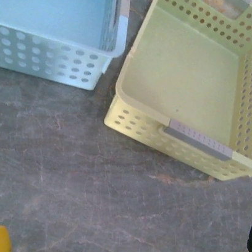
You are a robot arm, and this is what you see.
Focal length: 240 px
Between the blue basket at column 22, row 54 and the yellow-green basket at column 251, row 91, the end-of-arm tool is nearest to the blue basket.
